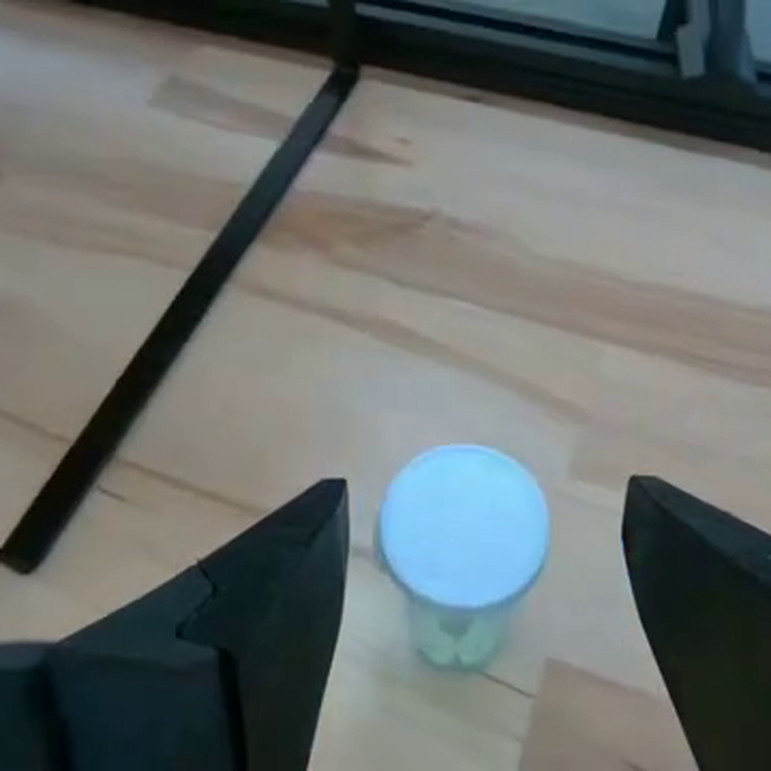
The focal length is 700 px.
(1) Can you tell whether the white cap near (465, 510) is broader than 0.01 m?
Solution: Yes
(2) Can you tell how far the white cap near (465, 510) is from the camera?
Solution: Roughly 11.5 cm from the viewpoint.
